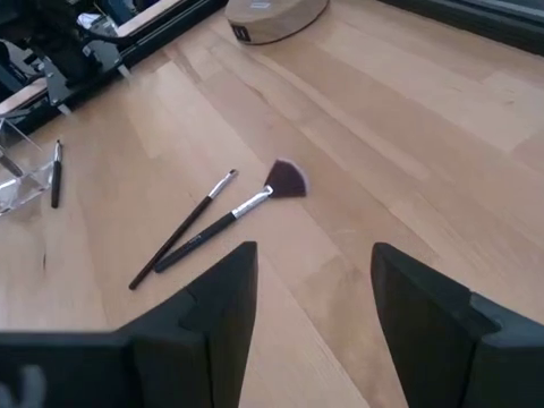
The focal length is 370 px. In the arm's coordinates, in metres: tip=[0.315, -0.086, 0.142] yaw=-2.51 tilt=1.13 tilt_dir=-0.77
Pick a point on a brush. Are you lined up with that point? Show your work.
Brush: at (286, 183)
Going straight down, the gripper lands at: (385, 399)
Offset right in the picture ≈ -0.051 m
Offset up in the picture ≈ 0.176 m
Picture right, in the arm's axes = (cos(yaw), sin(yaw)) = (cos(-2.51), sin(-2.51)) = (-0.807, -0.590)
Picture up, in the arm's axes = (-sin(yaw), cos(yaw)) = (0.590, -0.807)
Move = offset right · picture right + offset up · picture up = -0.051 · (-0.807, -0.590) + 0.176 · (0.590, -0.807) = (0.145, -0.112) m
New position = tip + move = (0.315, -0.086) + (0.145, -0.112) = (0.460, -0.198) m
Length of the move = √(0.145² + (-0.112)²) = 0.183 m
Lined up (within 0.02 m)? 0.183 ≥ 0.02, so no
